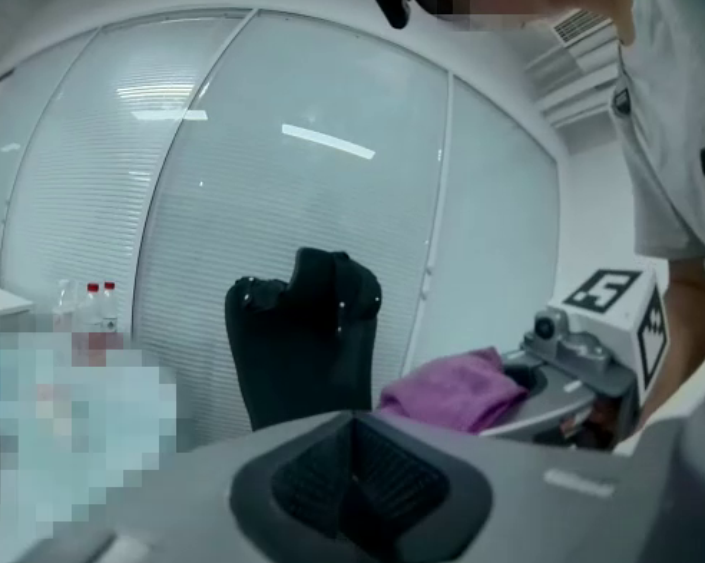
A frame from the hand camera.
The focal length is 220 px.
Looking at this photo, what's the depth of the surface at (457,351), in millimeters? Roughly 986mm
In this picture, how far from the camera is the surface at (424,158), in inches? Roughly 35.7in
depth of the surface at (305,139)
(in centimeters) Roughly 75.5cm
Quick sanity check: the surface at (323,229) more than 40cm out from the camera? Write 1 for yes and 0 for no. 1
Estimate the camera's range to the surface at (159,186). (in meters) Roughly 0.597m
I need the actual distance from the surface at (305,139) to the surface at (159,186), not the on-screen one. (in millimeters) Roughly 569mm
